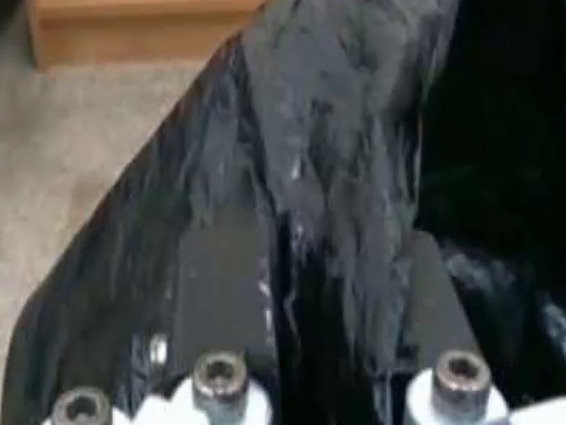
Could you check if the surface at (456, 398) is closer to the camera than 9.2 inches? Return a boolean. True
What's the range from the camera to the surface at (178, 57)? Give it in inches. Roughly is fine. About 37 inches.
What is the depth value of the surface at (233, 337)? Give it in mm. About 101 millimetres.
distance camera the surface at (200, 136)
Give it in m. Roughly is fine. About 0.14 metres.
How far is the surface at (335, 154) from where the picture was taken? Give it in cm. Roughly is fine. About 13 centimetres.
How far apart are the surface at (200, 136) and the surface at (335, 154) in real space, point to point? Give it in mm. About 32 millimetres.
